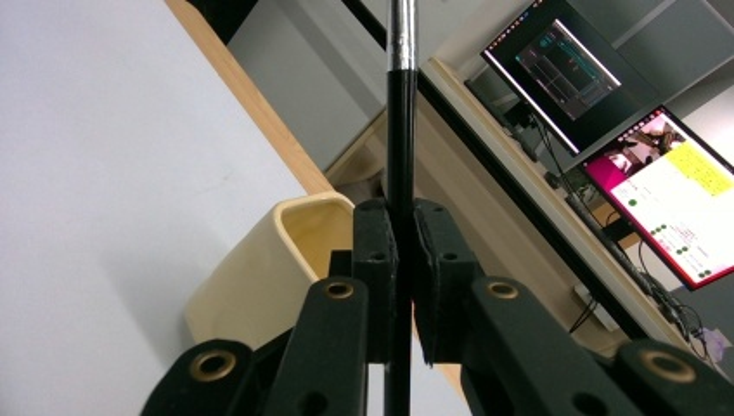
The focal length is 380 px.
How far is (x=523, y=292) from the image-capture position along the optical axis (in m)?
0.069

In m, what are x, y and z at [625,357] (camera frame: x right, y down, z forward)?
(0.038, 0.022, 0.054)

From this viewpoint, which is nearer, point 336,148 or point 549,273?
point 549,273

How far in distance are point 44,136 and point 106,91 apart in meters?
0.083

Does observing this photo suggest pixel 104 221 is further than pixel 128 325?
Yes

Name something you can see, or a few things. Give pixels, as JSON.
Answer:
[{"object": "thin rod", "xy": [399, 130]}]

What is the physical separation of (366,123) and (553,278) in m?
0.877

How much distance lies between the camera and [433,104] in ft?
3.458

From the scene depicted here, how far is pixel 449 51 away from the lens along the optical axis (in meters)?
1.387

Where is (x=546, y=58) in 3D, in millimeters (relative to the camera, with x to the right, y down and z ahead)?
(741, -615, 1539)

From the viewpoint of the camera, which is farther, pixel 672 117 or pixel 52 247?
pixel 672 117

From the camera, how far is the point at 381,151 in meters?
1.513

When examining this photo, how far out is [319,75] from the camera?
153.6 cm

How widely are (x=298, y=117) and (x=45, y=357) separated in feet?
4.963

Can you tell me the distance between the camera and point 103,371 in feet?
0.624

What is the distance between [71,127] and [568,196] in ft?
5.010

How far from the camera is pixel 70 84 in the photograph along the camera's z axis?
0.960 ft

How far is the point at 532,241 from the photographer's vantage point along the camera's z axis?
128.6 centimetres
